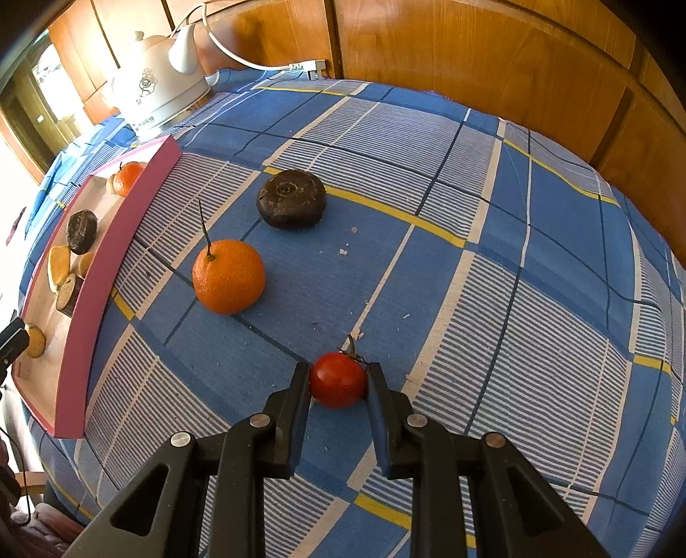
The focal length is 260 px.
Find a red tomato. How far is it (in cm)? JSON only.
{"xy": [337, 378], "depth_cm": 10.8}
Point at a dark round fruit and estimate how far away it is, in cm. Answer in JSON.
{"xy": [291, 200], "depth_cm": 14.9}
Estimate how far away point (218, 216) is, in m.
0.177
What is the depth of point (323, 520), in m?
0.095
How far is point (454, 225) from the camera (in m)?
0.156
